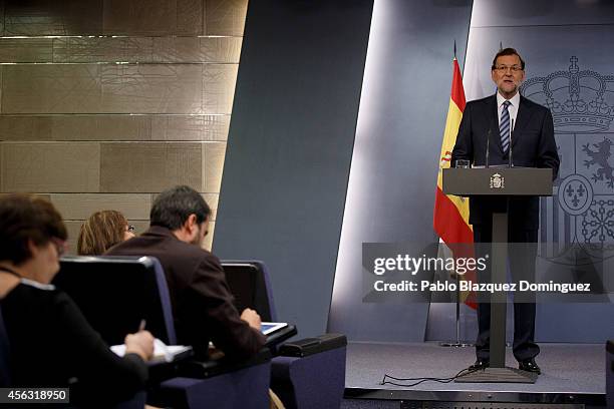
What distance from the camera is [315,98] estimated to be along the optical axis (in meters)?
14.3

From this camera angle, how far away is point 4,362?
447 cm

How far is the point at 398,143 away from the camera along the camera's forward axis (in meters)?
14.3

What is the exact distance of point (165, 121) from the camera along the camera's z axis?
1487 centimetres

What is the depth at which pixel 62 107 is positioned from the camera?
1509 centimetres

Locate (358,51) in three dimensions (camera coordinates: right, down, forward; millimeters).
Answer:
(414, -1225, 14250)

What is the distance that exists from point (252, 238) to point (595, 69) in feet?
9.95

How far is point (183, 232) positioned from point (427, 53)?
315 inches

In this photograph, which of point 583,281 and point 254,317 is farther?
point 583,281

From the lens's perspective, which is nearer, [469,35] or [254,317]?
[254,317]

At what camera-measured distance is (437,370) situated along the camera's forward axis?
430 inches

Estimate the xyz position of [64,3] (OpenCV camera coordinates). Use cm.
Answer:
(-207, -172, 1521)

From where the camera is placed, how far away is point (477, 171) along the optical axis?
902cm

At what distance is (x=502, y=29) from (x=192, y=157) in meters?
2.75

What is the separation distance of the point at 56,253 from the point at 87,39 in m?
10.7

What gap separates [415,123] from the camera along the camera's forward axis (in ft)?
46.8

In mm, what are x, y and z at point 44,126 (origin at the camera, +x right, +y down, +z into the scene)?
(-2226, -660, 15102)

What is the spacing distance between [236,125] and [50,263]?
1009 cm

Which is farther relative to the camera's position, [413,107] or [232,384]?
[413,107]

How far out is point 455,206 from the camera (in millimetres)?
13164

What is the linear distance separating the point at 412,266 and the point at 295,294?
1117 mm
